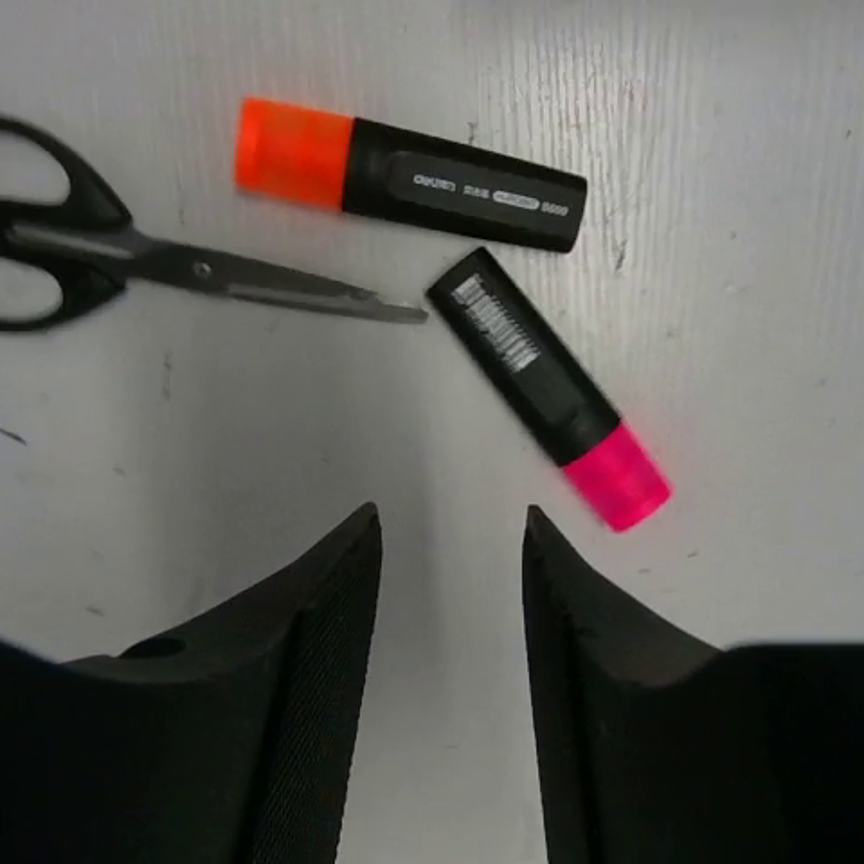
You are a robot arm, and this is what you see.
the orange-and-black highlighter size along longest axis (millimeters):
103
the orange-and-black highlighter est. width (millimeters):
26
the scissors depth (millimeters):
215
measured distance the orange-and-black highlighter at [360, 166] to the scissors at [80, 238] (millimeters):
91
